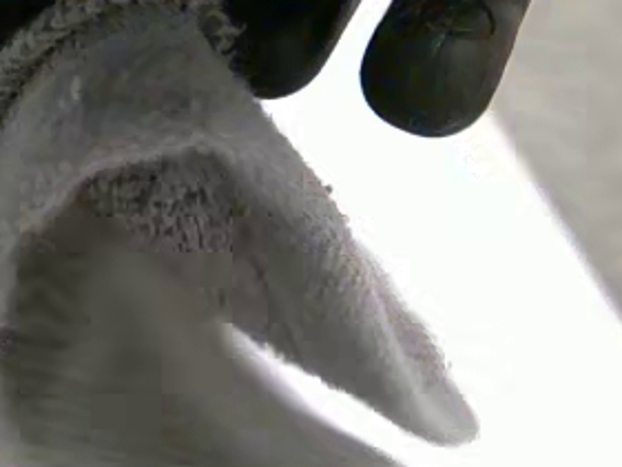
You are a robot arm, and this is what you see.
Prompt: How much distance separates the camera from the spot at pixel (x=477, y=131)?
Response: 66cm

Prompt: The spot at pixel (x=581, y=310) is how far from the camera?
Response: 61cm

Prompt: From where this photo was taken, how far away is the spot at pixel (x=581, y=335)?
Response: 59cm

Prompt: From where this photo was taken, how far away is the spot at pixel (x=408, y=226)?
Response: 51cm

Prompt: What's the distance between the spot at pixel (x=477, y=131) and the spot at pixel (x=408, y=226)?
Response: 18cm

